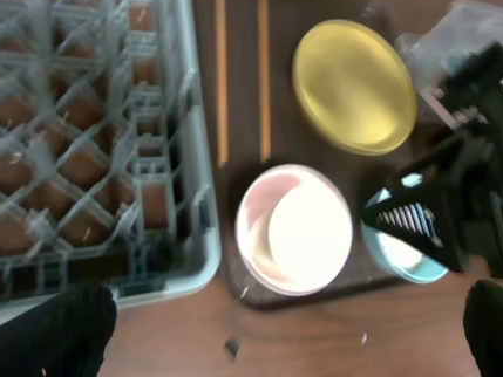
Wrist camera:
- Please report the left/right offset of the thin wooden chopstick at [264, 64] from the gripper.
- left by 24 mm
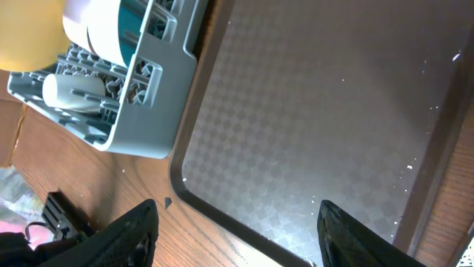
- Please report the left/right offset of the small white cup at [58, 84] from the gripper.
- left by 304 mm
